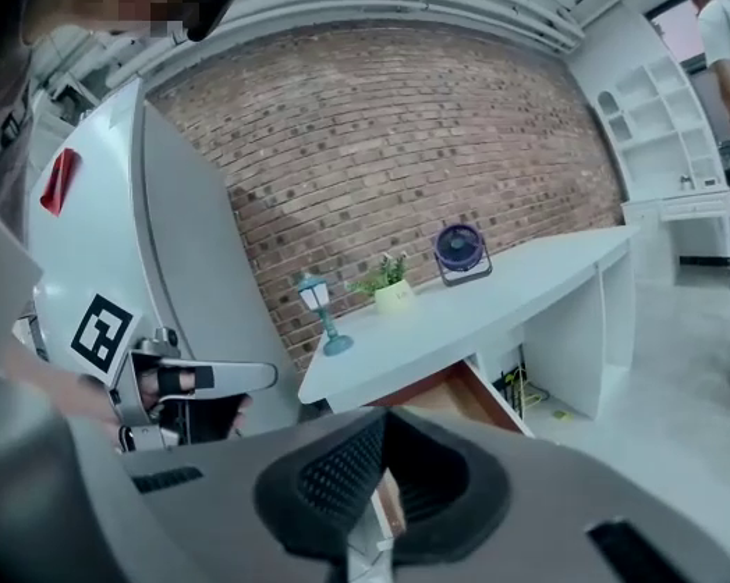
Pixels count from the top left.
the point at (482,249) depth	58.3 centimeters
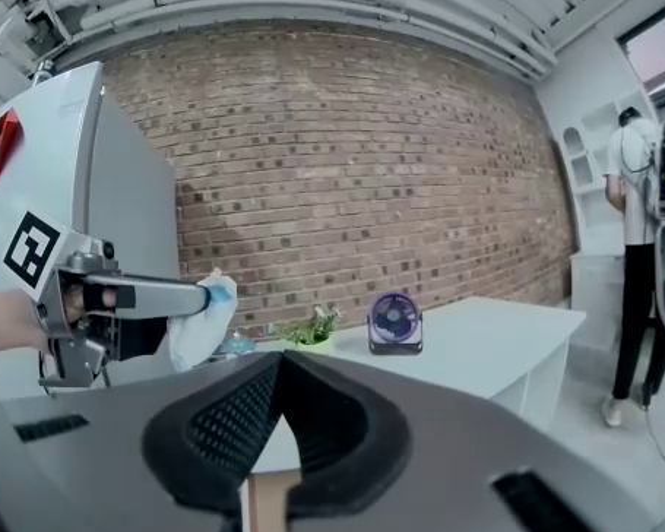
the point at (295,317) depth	89.6 centimeters
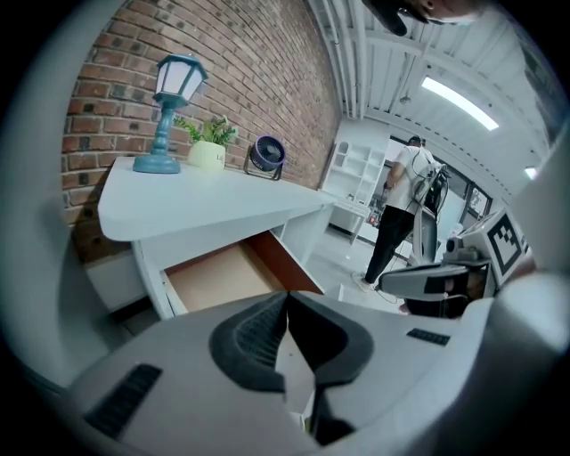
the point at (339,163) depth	239.7 centimeters
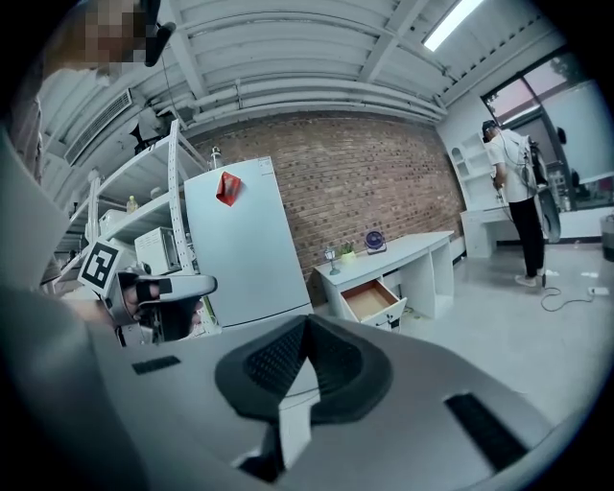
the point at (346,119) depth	144.0 centimeters
